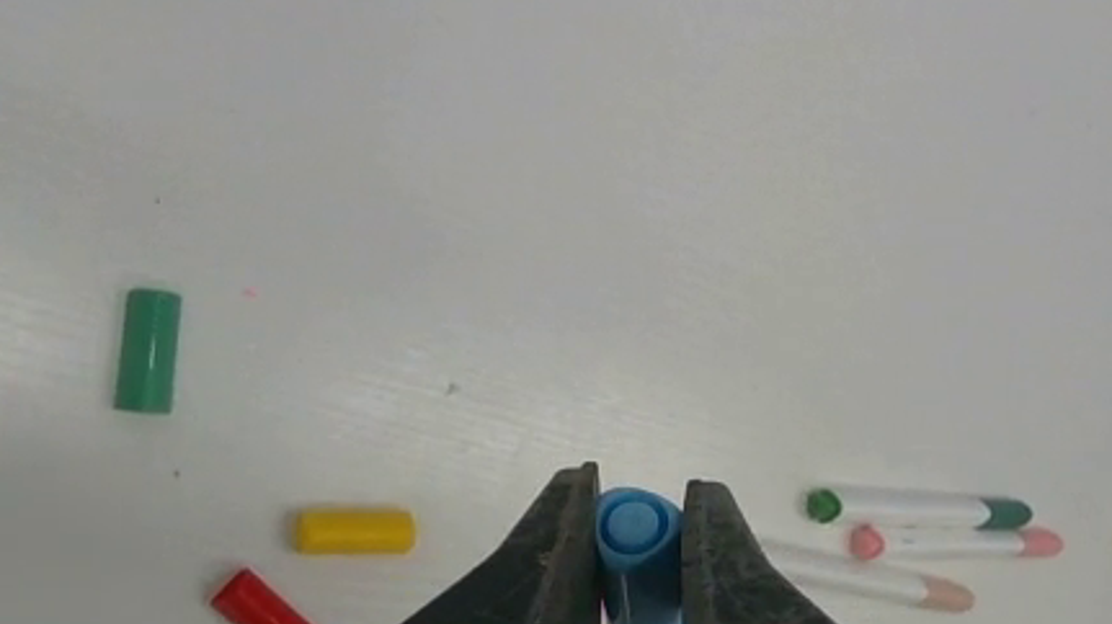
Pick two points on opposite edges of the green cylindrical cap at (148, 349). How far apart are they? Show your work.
True size: about 3.0 cm
Edge pixels: (142, 410), (154, 289)
Size in pixels = sqrt((154 - 142)^2 + (410 - 289)^2) = 122 px
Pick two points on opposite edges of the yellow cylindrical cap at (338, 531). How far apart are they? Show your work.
True size: about 3.1 cm
Edge pixels: (295, 531), (414, 531)
Size in pixels = 414 - 295 = 119 px
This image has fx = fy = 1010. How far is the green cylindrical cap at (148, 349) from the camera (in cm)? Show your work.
Depth = focal length * true size / size in pixels = 1010 * 3.0 / 122 = 24.8 cm
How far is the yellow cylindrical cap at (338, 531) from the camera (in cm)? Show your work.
Depth = focal length * true size / size in pixels = 1010 * 3.1 / 119 = 26.3 cm
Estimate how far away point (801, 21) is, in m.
0.380
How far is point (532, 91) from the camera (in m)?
0.315
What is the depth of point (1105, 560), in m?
0.484
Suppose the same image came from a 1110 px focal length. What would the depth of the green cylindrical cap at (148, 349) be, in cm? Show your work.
Depth = focal length * true size / size in pixels = 1110 * 3.0 / 122 = 27.3 cm
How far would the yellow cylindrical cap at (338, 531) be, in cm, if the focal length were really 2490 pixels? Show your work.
Depth = focal length * true size / size in pixels = 2490 * 3.1 / 119 = 64.9 cm
